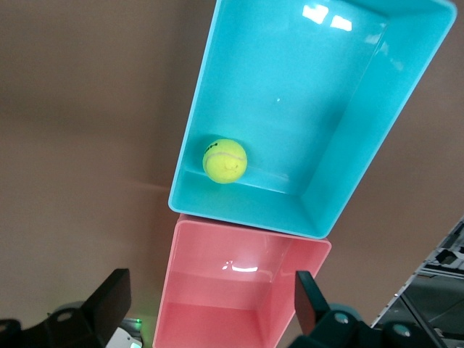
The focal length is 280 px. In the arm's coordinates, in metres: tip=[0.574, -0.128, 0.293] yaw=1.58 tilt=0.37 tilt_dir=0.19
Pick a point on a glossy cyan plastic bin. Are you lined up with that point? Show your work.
Glossy cyan plastic bin: at (341, 109)
Where the gripper would land: (210, 124)
Error right in the image ≈ 0.199 m
Error up in the image ≈ 0.020 m
Image right, in the arm's axes = (cos(yaw), sin(yaw)) = (cos(1.58), sin(1.58)) = (-0.009, 1.000)
Image up, in the arm's axes = (-sin(yaw), cos(yaw)) = (-1.000, -0.009)
Move = error right × image right + error up × image up = 0.199 × (-0.009, 1.000) + 0.020 × (-1.000, -0.009) = (-0.022, 0.199) m
New position = tip + move = (0.574, -0.128) + (-0.022, 0.199) = (0.552, 0.071) m
Distance to move = √((-0.022)² + 0.199²) = 0.200 m
Lined up (within 0.02 m)? 0.200 ≥ 0.02, so no
